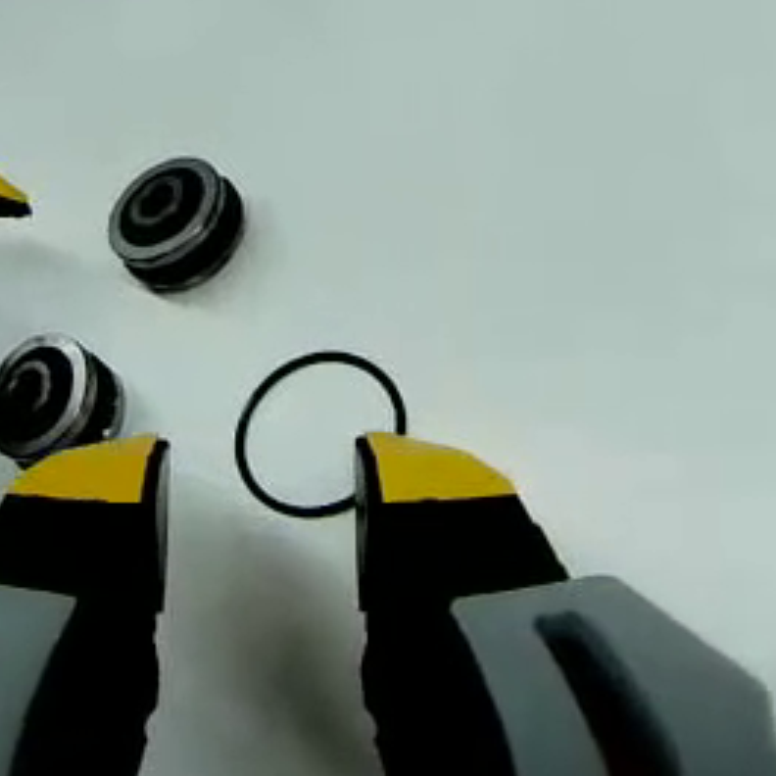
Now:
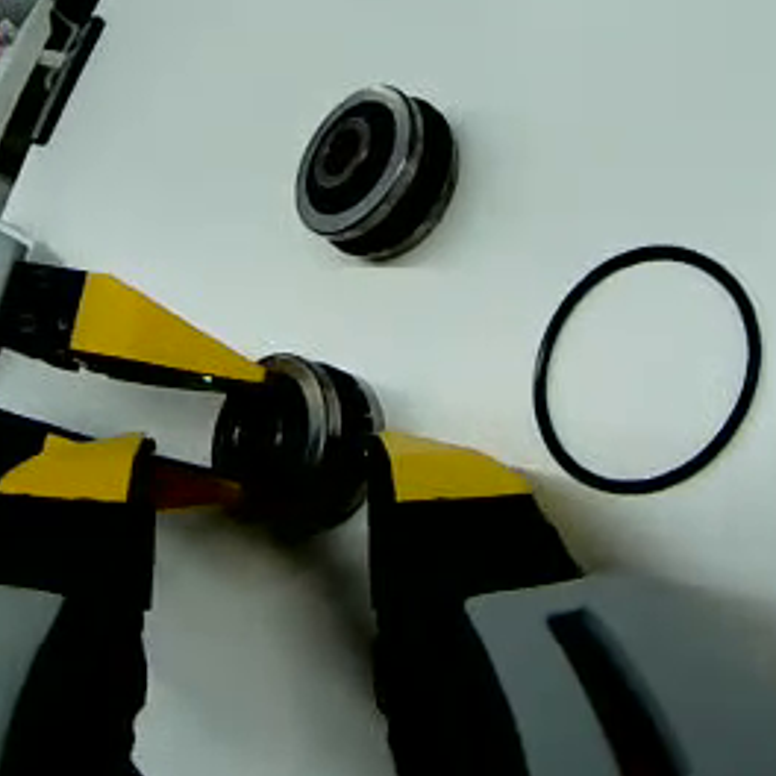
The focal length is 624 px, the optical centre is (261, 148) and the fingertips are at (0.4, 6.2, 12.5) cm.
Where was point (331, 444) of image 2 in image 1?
[83, 416]
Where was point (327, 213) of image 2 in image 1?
[130, 242]
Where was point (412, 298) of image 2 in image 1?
[172, 327]
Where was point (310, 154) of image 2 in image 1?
[131, 191]
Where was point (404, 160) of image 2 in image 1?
[200, 226]
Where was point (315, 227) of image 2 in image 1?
[117, 249]
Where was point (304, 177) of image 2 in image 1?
[121, 207]
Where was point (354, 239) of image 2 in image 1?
[143, 269]
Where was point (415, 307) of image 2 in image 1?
[173, 334]
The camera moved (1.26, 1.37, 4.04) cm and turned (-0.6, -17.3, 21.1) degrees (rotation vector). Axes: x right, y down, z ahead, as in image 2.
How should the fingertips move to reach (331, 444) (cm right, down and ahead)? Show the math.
Same point in image 1: (83, 416)
Lens distortion: too large to triangulate
Estimated depth ≈ 11.6 cm
Right of the camera ≈ 1.4 cm
Down from the camera ≈ 6.0 cm
Offset = (right, down, depth) - fingertips = (1.4, 6.0, 11.6) - (0.4, 6.2, 12.5) = (1.0, -0.2, -0.9) cm
Is that point where the fingertips would close? yes
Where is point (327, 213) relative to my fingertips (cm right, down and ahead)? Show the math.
Same point in image 1: (130, 242)
Lens distortion: too large to triangulate
Estimated depth ≈ 15.1 cm
Right of the camera = (x - centre x) * depth / focal length = (327 - 261) * 15.1 / 624 = 1.6 cm
Down from the camera = (y - centre y) * depth / focal length = (213 - 148) * 15.1 / 624 = 1.6 cm
Offset = (right, down, depth) - fingertips = (1.6, 1.6, 15.1) - (0.4, 6.2, 12.5) = (1.2, -4.6, 2.6) cm
Is that point where the fingertips would close? no
